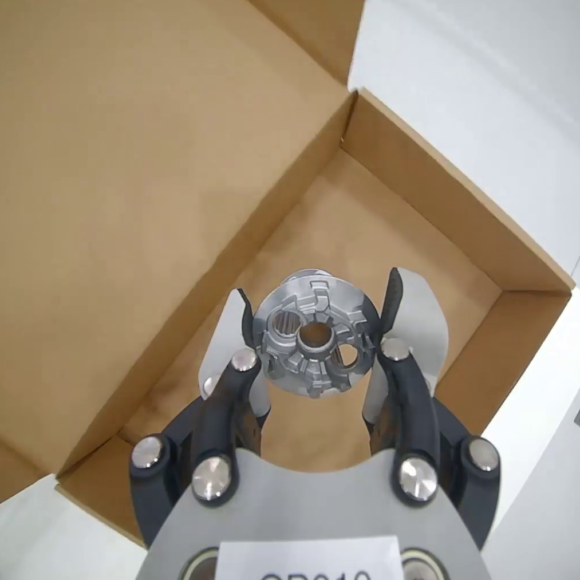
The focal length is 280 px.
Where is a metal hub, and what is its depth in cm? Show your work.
Pixel: (316, 314)
Endpoints: (289, 391), (341, 279)
Span in pixels = sqrt((341 - 289)^2 + (391 - 279)^2) = 123 px
Real span: about 5.2 cm
Distance from the camera = focal length * real span / span in pixels = 280 * 5.2 / 123 = 11.8 cm
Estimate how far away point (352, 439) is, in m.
0.232
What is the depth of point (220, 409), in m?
0.072
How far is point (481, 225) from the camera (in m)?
0.204
